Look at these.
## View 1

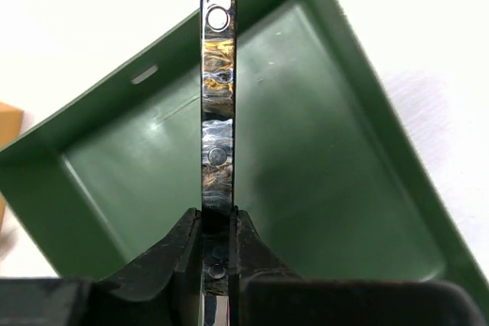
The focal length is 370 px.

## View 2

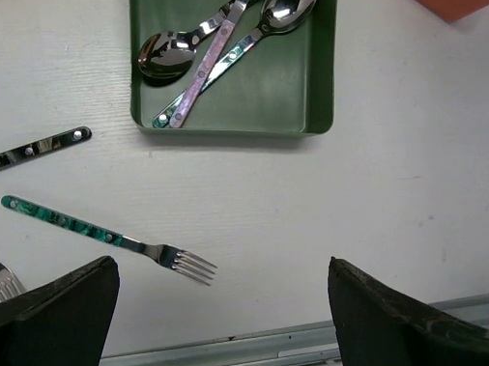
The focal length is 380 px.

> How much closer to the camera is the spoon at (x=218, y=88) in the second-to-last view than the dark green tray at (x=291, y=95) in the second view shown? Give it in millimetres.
280 millimetres
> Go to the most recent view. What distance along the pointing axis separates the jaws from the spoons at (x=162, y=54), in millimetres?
256 millimetres
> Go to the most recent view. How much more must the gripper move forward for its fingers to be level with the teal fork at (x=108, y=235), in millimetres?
146 millimetres
